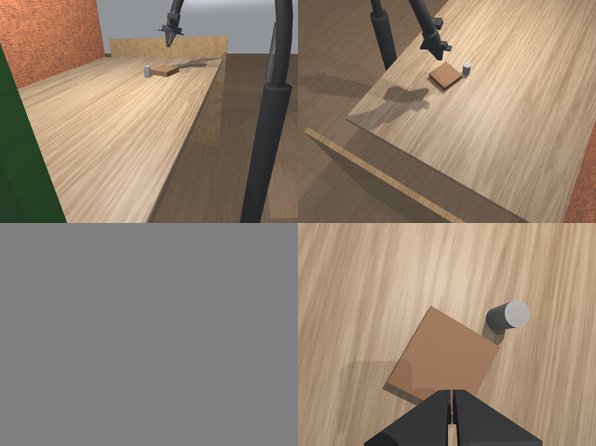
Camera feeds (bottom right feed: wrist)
Q: Test item: indicate whether the cylinder is located left or right of the gripper.
A: Right, that's it.
Q: From the tips of the fingers, how far forward along the approach axis is the cylinder (millimetres)?
A: About 100 mm.
Q: Going by the picture from the wrist, should the gripper shift up or shift down to point at the cylinder?
A: Head up to aim at the cylinder.
